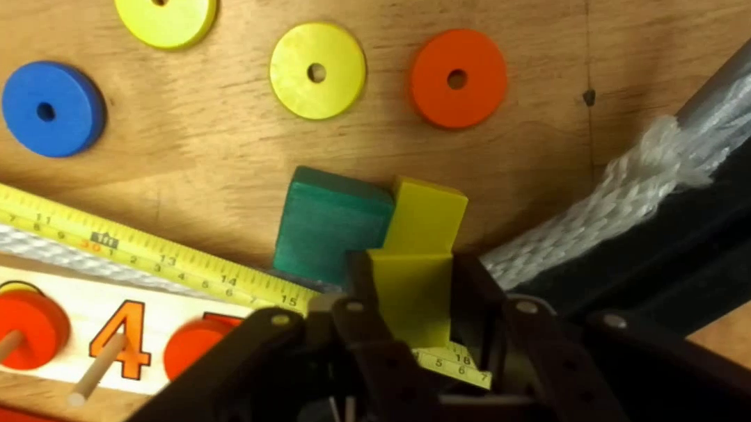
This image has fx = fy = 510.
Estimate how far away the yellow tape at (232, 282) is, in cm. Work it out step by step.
Physical span ≈ 1.5 cm
Edge pixels: (83, 250), (95, 215)
Apparent span = √((95 - 83)² + (250 - 215)²) = 37 px
Depth = focal length · physical span / apparent span = 510 · 1.5 / 37 = 20.7 cm
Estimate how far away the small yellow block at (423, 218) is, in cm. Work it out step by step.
Physical span ≈ 2.6 cm
Edge pixels: (393, 213), (459, 225)
Apparent span = √((459 - 393)² + (225 - 213)²) = 67 px
Depth = focal length · physical span / apparent span = 510 · 2.6 / 67 = 19.8 cm
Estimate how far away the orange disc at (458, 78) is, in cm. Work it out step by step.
Physical span ≈ 3.6 cm
Edge pixels: (458, 29), (458, 128)
Apparent span = 128 - 29 = 99 px
Depth = focal length · physical span / apparent span = 510 · 3.6 / 99 = 18.5 cm
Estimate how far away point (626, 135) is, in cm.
20.6
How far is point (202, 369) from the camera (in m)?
0.102
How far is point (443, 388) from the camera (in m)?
0.224
